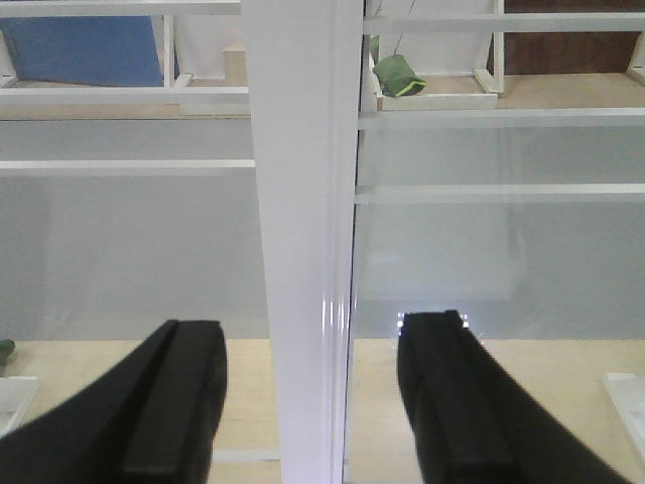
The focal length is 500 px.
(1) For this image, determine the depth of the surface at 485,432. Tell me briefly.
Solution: The distance between the lens and the surface at 485,432 is 7.7 centimetres.
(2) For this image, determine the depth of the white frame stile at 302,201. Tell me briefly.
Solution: The distance between the lens and the white frame stile at 302,201 is 39.3 centimetres.
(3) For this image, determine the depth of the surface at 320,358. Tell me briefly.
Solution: The distance between the lens and the surface at 320,358 is 50.0 centimetres.
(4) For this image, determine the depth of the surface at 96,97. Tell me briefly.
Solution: The distance between the lens and the surface at 96,97 is 37.2 centimetres.
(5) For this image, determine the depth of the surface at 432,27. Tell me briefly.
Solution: The distance between the lens and the surface at 432,27 is 35.0 centimetres.
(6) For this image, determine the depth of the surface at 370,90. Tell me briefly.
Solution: The distance between the lens and the surface at 370,90 is 36.3 centimetres.
